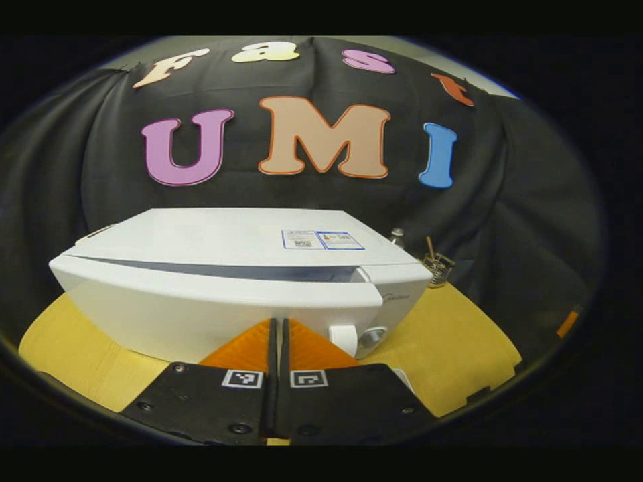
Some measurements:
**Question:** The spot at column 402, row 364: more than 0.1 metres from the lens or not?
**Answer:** Yes

